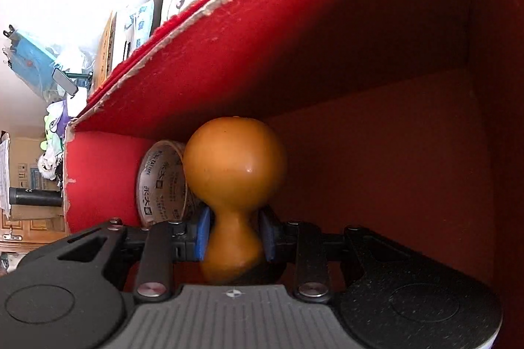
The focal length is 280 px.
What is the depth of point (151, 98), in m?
0.16
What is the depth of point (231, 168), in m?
0.11
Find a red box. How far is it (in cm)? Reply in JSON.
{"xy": [363, 58], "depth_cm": 12.2}
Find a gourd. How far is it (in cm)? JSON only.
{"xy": [234, 169], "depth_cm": 11.2}
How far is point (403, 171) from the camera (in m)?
0.14
